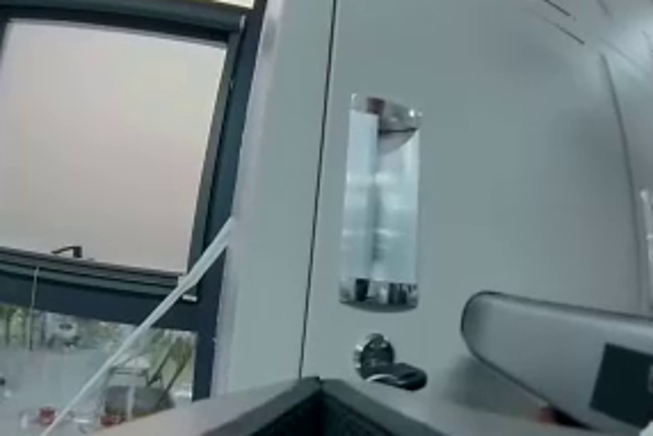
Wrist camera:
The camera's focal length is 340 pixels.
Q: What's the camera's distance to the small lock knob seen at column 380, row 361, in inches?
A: 5.9in or so.
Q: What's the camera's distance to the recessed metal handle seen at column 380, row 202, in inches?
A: 6.7in or so.
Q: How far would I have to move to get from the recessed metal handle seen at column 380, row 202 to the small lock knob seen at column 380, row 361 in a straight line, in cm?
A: About 7.7cm, straight-line.
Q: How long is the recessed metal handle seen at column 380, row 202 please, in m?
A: Somewhere around 0.111m.
